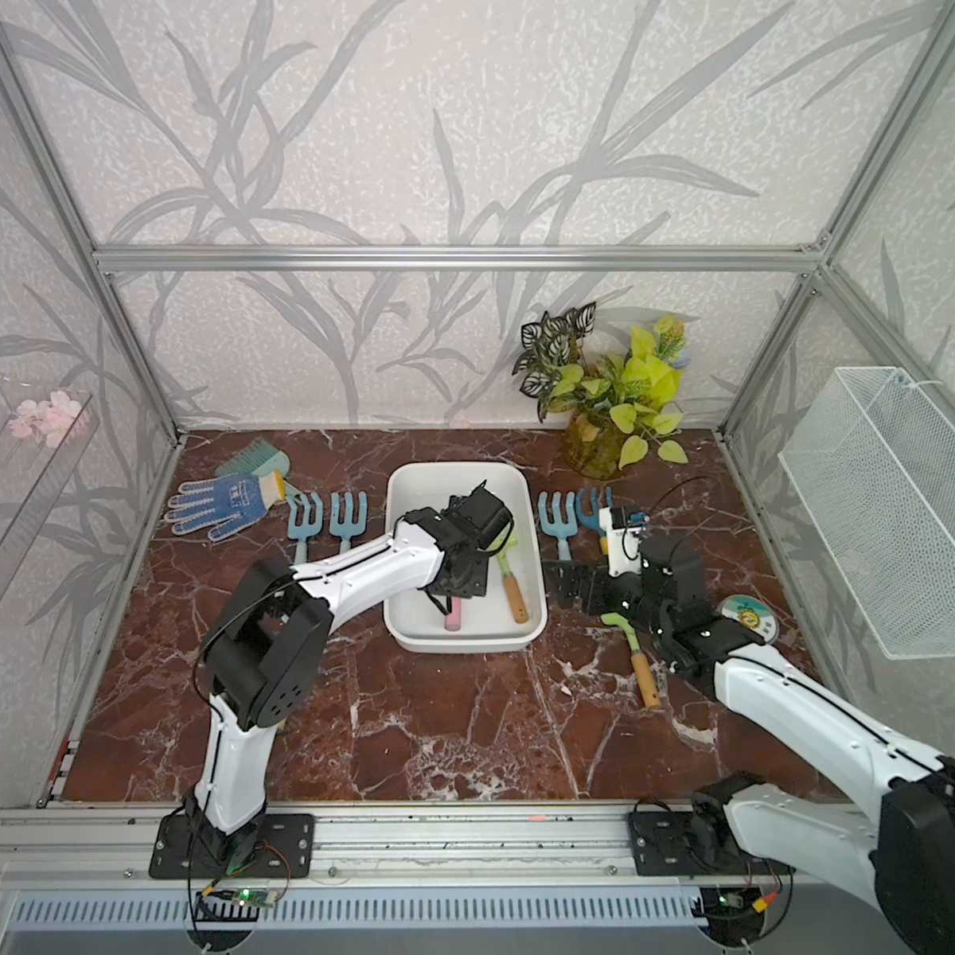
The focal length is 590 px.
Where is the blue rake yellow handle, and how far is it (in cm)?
(581, 496), 109.6 cm
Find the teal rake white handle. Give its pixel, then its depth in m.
(305, 532), 1.062 m
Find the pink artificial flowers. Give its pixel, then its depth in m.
(56, 419), 0.768 m
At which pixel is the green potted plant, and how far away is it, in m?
(617, 411), 0.945 m
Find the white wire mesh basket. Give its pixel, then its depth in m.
(910, 551), 0.793 m
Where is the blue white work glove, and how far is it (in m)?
(220, 507), 1.100 m
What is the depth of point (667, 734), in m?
0.845
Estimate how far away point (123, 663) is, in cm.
91.0
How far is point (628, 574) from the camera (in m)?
0.758
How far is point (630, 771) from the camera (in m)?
0.814
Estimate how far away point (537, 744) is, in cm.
83.4
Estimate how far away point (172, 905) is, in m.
0.713
